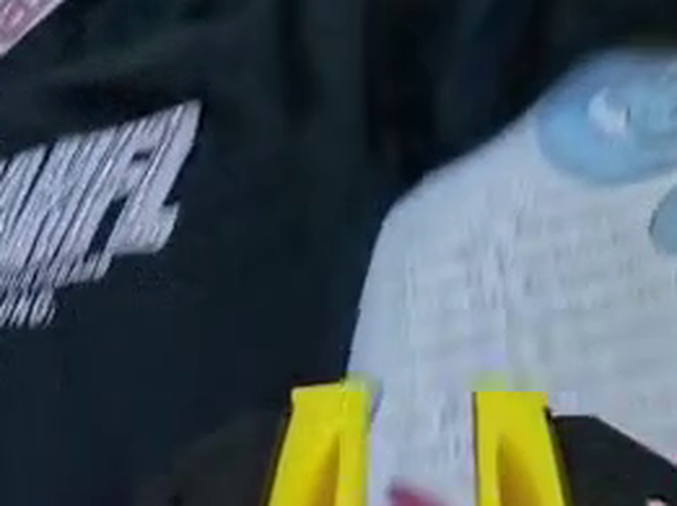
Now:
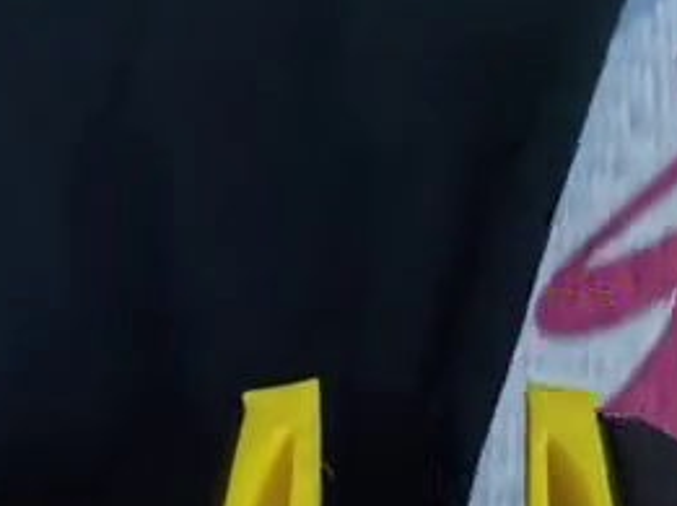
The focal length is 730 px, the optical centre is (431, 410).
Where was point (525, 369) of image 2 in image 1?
out of view
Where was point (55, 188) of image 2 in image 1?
out of view
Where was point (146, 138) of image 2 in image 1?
out of view
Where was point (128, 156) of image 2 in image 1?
out of view
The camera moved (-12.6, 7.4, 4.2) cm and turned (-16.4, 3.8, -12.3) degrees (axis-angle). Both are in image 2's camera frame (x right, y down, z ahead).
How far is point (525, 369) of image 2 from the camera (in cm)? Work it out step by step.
In image 1: out of view, so can't triangulate
Depth ≈ 23.6 cm
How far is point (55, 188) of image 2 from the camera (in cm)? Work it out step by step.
In image 1: out of view, so can't triangulate
Depth ≈ 31.1 cm
